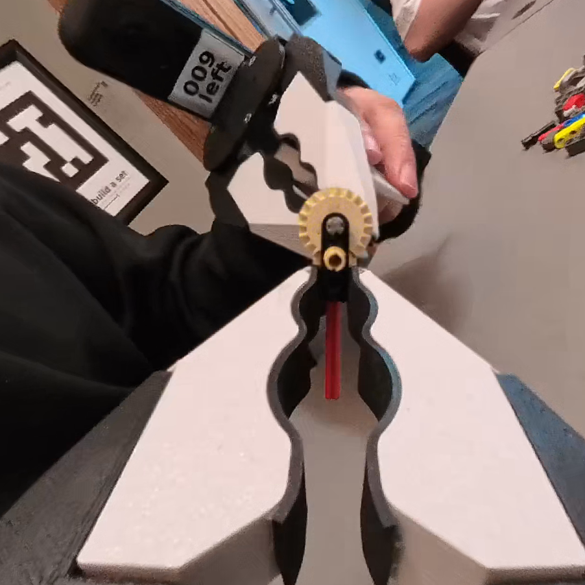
Input: Say how far the black connector at pixel (334, 282) is from the spot at pixel (381, 165). Roughly is fine. Tell me briefly.
Output: 148 millimeters or so.
Input: Say how far the red axle at pixel (332, 354) is from the tan gear at pixel (334, 203). Roughly is fine. Tell me briefly.
Output: 44 millimeters or so.
Input: Say how far the spot at pixel (119, 244) is from the spot at pixel (449, 238). Roughly is fine. Tell me briefly.
Output: 282 millimeters or so.
Input: Say how far the spot at pixel (251, 348) is from the spot at pixel (87, 15). Roughly is fine. Tell me briefly.
Output: 200 millimeters or so.
Input: Say how far the spot at pixel (126, 413) is from the spot at pixel (6, 486). Roughly is fine. Tell me briefly.
Output: 250 millimeters or so.
Input: I need to know which is nearer the camera, the black connector at pixel (334, 282) or the spot at pixel (449, 238). Tell me briefly.
Output: Should be the black connector at pixel (334, 282).
Input: Tell me by how much the spot at pixel (87, 15) is farther from the camera than the tan gear at pixel (334, 203). Roughly is fine. Tell me briefly.
Output: Roughly 96 millimeters farther from the camera.
Input: is the red axle at pixel (332, 354) closer than 100 millimeters to the camera
(Y/N)
Output: N
